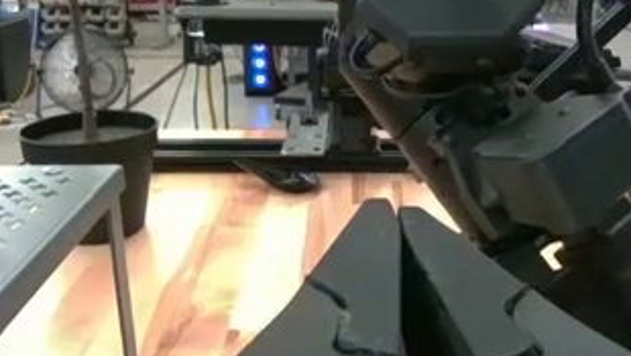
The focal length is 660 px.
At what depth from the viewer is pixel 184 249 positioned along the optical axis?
61.2cm

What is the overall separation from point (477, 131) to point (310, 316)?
22.9 centimetres

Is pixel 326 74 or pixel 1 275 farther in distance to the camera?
pixel 326 74

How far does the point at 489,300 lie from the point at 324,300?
0.018 m

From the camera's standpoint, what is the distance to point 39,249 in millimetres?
262

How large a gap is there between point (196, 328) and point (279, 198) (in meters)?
0.241

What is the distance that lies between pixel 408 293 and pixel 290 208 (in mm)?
600

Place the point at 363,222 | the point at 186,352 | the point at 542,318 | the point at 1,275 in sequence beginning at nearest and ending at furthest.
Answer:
the point at 542,318, the point at 363,222, the point at 1,275, the point at 186,352

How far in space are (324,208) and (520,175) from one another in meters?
0.437

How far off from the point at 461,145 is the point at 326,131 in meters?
0.544

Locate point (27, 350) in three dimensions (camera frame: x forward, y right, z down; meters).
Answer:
(0.469, -0.196, 0.117)

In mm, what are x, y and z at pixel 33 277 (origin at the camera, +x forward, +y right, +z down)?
(253, -104, 37)

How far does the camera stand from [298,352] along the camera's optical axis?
62 millimetres

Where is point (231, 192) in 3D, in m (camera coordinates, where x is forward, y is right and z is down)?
(0.731, -0.091, 0.014)

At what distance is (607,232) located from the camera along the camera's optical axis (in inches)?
10.75

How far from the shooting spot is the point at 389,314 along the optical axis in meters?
0.070

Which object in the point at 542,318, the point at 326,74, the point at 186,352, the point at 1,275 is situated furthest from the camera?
the point at 326,74

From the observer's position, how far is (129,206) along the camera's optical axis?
2.075 ft

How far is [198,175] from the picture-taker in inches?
30.70

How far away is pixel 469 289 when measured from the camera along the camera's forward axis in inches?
2.97

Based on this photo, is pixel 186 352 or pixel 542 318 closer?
pixel 542 318

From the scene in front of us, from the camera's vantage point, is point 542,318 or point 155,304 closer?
point 542,318

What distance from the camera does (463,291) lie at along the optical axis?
0.075 meters
